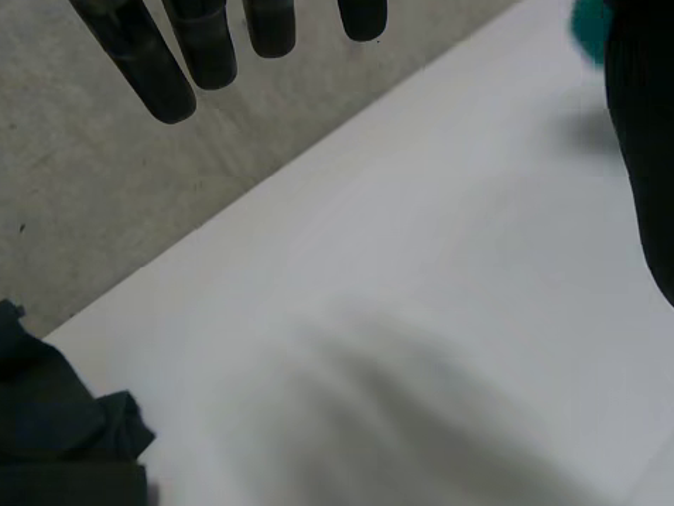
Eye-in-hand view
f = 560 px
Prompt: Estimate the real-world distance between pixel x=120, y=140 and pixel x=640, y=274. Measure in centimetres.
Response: Approx. 51.5 centimetres.

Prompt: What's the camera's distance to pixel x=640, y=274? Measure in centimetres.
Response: Approx. 23.5 centimetres.

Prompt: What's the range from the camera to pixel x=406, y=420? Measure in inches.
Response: Approx. 9.2 inches.

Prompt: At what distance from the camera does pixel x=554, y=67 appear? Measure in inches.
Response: Approx. 19.5 inches.

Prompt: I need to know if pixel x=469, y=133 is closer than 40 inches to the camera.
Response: Yes.

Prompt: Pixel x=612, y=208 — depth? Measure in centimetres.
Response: Approx. 28.2 centimetres.

